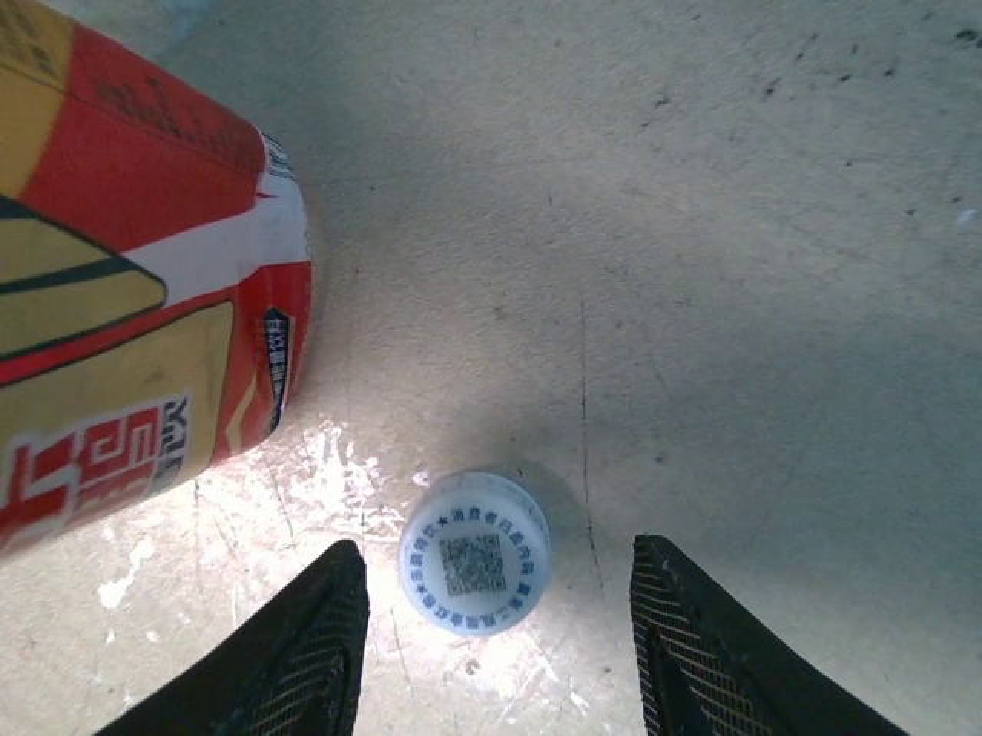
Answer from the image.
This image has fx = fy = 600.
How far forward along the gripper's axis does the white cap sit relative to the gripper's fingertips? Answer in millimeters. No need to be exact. About 10mm
